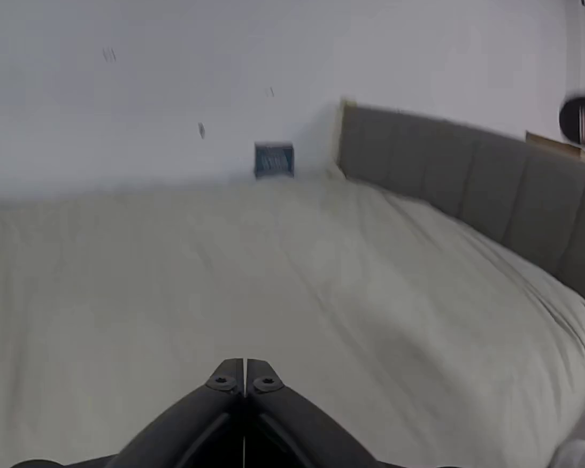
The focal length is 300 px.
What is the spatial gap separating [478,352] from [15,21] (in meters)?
1.510

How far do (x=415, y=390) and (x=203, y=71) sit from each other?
112.4cm

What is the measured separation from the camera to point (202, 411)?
0.073 meters

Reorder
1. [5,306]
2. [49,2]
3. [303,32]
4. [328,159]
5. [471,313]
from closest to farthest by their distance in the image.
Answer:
[5,306]
[471,313]
[49,2]
[303,32]
[328,159]

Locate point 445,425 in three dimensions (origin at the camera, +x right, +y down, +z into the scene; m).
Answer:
(0.193, 0.228, 0.296)

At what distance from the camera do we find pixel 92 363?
11.76 inches

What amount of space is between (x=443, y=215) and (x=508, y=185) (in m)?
0.214

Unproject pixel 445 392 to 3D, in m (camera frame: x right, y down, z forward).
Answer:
(0.208, 0.207, 0.342)

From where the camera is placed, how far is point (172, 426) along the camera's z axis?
0.063m

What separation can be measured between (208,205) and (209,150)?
389 millimetres

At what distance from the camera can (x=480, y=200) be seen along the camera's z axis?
726mm

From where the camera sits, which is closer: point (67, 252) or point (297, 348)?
point (297, 348)

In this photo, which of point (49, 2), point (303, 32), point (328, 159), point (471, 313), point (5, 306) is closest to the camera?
point (5, 306)

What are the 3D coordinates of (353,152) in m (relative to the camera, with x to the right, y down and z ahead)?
(0.250, -0.327, 1.194)

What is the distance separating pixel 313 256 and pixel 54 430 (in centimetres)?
52.4

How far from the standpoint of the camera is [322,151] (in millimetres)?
1363

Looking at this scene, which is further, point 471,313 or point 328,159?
point 328,159

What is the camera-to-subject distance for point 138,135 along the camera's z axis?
0.959 m

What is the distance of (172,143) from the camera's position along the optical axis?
103.3cm

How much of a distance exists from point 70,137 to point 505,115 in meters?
2.957

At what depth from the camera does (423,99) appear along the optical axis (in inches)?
60.57

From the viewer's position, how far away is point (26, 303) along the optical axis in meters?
0.347

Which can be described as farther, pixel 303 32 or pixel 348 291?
pixel 303 32
